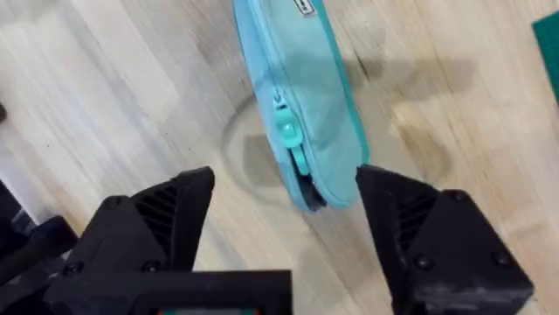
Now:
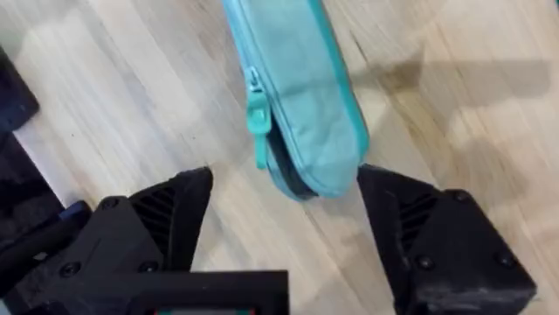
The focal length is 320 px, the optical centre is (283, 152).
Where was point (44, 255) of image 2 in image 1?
[19, 278]
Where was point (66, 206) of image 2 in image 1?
[39, 223]
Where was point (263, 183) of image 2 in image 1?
[263, 193]
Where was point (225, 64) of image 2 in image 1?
[226, 75]
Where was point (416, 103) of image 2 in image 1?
[412, 117]
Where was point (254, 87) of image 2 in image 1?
[278, 103]
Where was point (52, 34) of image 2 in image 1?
[25, 36]
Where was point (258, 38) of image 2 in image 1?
[281, 58]
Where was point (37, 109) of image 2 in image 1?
[5, 118]
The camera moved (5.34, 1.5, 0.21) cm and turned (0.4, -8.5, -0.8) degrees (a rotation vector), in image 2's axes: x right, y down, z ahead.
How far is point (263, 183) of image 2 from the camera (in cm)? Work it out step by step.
In image 1: (263, 193)
Lens distortion: small
With the camera's turn undone = (263, 193) rotated by (-0.4, 8.5, 0.8) degrees = (310, 195)
Parallax in x = 310 - 263 = 47 px
Pixels from centre = 310 - 283 = 27 px
Depth = (focal length * move right - pixels from centre * move ahead) / parallax = (320 * 5.34 - 27 * 0.21) / 47 = (1708.8 - 5.67) / 47 = 1703.13 / 47 = 36.2 cm
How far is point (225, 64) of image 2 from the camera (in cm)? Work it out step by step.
In image 1: (226, 75)
Lens distortion: small
With the camera's turn undone = (226, 75) rotated by (-0.4, 8.5, 0.8) degrees = (275, 78)
Parallax in x = 275 - 225 = 50 px
Pixels from centre = 275 - 283 = -8 px
Depth = (focal length * move right - pixels from centre * move ahead) / parallax = (320 * 5.34 - (-8) * 0.21) / 50 = (1708.8 - (-1.68)) / 50 = 1710.48 / 50 = 34.2 cm
